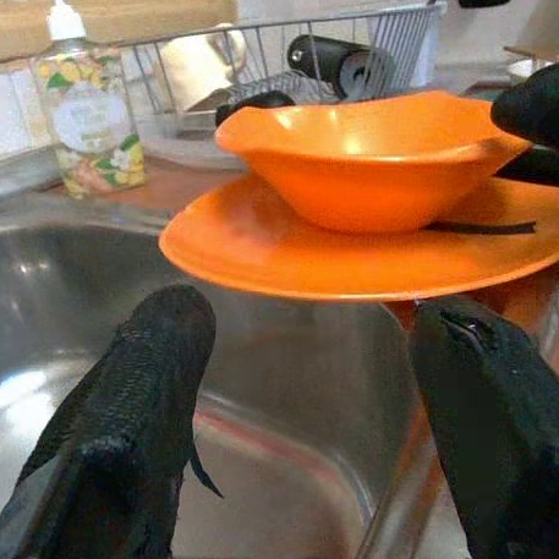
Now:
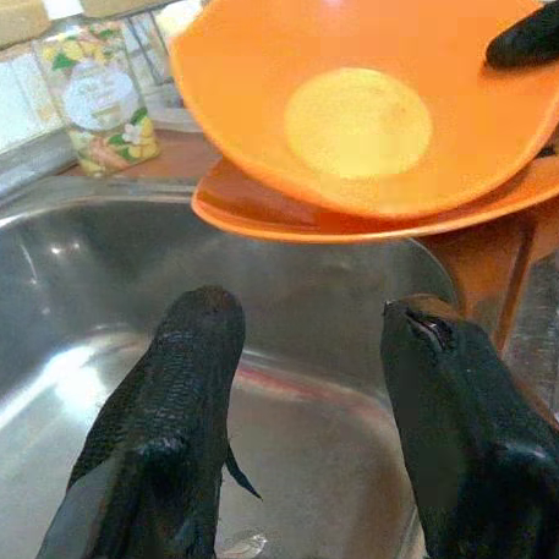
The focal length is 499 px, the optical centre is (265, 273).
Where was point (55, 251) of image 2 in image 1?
[25, 269]
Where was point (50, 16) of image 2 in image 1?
[53, 36]
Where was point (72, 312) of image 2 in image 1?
[35, 333]
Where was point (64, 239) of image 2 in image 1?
[36, 257]
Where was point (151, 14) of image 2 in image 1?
[156, 45]
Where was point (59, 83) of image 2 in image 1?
[52, 102]
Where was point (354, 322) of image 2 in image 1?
[318, 378]
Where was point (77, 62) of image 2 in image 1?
[72, 84]
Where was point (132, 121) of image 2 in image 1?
[122, 147]
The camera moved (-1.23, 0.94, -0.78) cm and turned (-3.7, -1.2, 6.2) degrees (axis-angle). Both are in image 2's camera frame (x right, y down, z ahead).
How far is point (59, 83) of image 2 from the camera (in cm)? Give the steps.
In image 1: (52, 102)
Lens distortion: small
Corrected for the turn = (52, 102) rotated by (3.7, 1.2, -6.2) degrees = (40, 91)
Shift in x = 40 − 59 = -19 px
Pixels from centre = 40 − 265 = -225 px
Depth = (focal length × move right − pixels from centre × move ahead) ÷ shift = (499 × (-1.23) − (-225) × (-0.78)) ÷ (-19) = (-613.77 − 175.5) ÷ (-19) = -789.27 ÷ (-19) = 41.5 cm
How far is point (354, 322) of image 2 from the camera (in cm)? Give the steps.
In image 1: (318, 378)
Lens distortion: small
Corrected for the turn = (318, 378) rotated by (3.7, 1.2, -6.2) degrees = (337, 338)
Shift in x = 337 − 354 = -17 px
Pixels from centre = 337 − 265 = 72 px
Depth = (focal length × move right − pixels from centre × move ahead) ÷ shift = (499 × (-1.23) − 72 × (-0.78)) ÷ (-17) = (-613.77 − (-56.16)) ÷ (-17) = -557.61 ÷ (-17) = 32.8 cm
